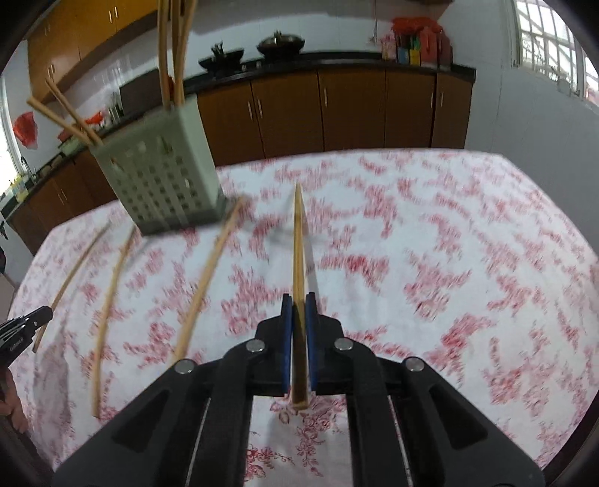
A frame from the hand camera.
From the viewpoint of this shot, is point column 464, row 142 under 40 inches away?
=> nope
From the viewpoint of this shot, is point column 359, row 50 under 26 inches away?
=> nope
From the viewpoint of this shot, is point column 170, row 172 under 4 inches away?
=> nope
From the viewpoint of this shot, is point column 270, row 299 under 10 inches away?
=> yep
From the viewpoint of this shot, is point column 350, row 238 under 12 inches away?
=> yep
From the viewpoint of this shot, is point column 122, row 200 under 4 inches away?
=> nope
